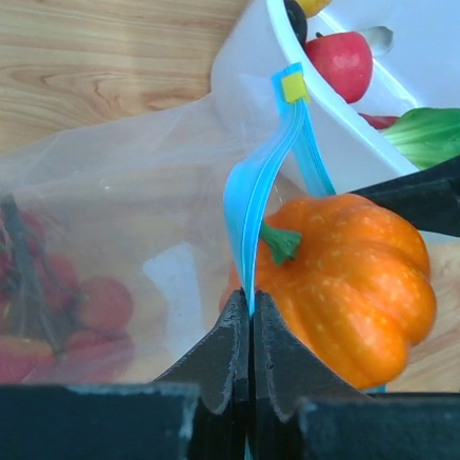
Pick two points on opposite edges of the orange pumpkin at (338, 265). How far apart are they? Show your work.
Physical span ≈ 6.9 cm
Opposite edges: (280, 210), (418, 342)
Apparent span = √((418 - 280)² + (342 - 210)²) = 191 px
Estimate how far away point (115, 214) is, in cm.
35.3
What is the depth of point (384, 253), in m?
0.149
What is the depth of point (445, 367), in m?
0.544
